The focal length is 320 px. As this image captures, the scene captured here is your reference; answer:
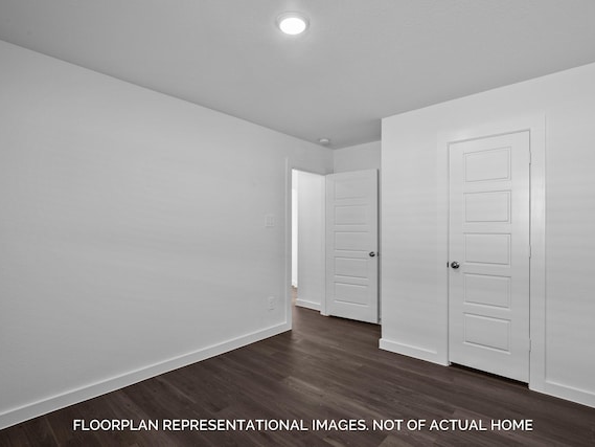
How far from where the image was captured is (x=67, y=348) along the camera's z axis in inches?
92.2

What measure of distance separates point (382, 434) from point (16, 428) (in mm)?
2364

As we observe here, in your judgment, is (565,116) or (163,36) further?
(565,116)

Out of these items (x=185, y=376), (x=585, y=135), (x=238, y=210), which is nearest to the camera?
(x=585, y=135)

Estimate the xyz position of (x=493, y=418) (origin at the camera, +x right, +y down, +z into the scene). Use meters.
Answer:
(1.35, 1.34, 2.15)

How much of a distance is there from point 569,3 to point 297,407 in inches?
118

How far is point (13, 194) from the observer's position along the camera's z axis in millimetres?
2139

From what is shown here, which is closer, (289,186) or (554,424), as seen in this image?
(554,424)

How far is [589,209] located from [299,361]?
2.70m

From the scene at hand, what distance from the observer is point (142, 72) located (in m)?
2.50

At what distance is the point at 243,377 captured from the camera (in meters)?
2.77

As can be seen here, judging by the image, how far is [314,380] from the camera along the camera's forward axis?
2.71 meters

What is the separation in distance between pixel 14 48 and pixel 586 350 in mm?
4531

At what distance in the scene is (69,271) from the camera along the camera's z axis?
2363mm

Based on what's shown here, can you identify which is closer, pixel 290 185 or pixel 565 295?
pixel 565 295

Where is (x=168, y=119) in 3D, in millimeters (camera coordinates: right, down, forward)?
(-1188, -958, 2942)

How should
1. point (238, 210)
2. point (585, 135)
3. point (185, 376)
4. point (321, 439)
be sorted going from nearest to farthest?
point (321, 439) → point (585, 135) → point (185, 376) → point (238, 210)

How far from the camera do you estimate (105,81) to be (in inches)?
100

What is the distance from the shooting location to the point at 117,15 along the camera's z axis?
1804 millimetres

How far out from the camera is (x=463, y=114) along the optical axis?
2.90 meters

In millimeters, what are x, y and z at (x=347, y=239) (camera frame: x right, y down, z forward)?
(719, 224, 4475)

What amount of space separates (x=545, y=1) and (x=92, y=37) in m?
2.65

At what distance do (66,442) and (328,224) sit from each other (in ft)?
11.6
